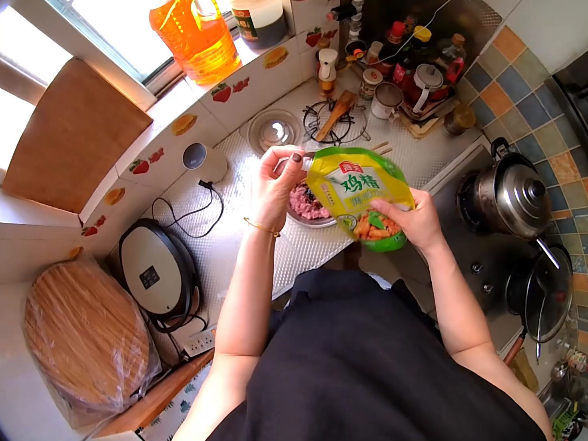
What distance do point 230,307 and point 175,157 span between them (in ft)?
1.651

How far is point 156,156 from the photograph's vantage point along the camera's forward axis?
23.03 inches

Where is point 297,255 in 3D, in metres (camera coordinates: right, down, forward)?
(0.010, 0.102, 0.715)

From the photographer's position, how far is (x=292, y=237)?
0.715m

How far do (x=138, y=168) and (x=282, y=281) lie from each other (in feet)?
1.712

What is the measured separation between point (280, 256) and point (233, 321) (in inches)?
14.76

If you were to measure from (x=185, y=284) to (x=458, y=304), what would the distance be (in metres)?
0.663

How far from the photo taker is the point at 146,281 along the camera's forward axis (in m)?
0.640

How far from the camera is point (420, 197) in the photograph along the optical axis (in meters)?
0.323

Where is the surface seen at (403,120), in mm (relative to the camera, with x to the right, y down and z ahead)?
(348, -325, 692)

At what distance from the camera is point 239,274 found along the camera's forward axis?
0.347 metres

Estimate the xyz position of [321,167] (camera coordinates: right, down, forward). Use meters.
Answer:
(0.038, -0.074, 0.337)

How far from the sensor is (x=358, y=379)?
19.3 centimetres

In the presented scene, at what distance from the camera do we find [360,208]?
0.377m

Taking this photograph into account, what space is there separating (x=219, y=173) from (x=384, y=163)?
558 millimetres

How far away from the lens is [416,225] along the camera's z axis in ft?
1.067

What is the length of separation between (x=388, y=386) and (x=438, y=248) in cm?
22.3

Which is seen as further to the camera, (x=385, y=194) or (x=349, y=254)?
(x=349, y=254)

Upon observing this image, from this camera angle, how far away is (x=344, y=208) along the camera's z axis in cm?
38.0
